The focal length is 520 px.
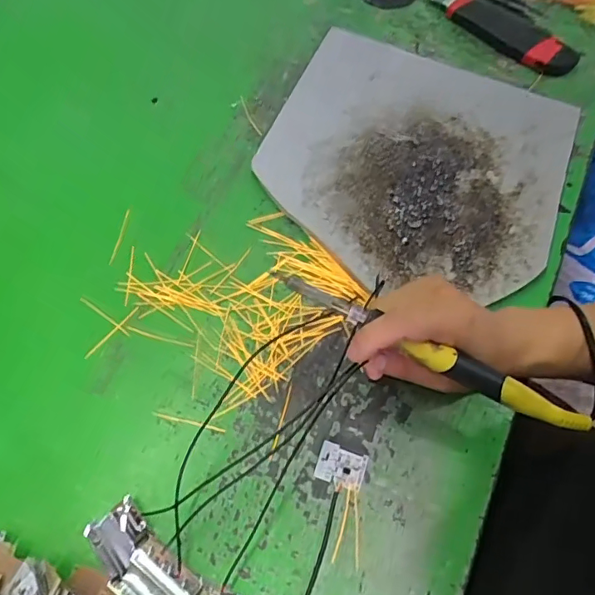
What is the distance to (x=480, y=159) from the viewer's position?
1.492 ft

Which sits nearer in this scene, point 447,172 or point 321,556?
point 321,556

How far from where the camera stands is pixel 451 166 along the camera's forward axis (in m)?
0.449

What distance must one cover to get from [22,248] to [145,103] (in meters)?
0.183

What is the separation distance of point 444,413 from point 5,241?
1.180 feet

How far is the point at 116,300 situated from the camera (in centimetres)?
39.2

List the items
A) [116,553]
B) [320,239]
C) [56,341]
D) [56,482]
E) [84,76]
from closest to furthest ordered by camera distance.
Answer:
[116,553] < [56,482] < [56,341] < [320,239] < [84,76]

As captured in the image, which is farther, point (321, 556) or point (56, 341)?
point (56, 341)

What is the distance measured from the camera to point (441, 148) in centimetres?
45.6

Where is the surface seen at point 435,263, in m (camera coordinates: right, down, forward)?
(0.109, -0.027, 0.411)

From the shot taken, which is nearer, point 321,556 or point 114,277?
point 321,556

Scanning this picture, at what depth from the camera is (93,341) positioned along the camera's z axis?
0.377 m

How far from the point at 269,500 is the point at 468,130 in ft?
1.165

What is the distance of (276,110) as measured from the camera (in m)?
0.486

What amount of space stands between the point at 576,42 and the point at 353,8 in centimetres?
23.1

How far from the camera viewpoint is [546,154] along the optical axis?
1.522ft

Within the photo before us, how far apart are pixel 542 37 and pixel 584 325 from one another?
309 mm

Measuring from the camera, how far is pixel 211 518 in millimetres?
331

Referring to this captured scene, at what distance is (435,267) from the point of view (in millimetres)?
409

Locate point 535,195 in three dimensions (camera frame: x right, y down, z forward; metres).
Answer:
(0.202, -0.087, 0.444)

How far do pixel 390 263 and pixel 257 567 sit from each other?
235 mm

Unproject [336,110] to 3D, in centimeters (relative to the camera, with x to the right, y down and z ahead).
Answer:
(3.7, -18.2, 50.2)

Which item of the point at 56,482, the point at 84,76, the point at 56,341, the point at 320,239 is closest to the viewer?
the point at 56,482
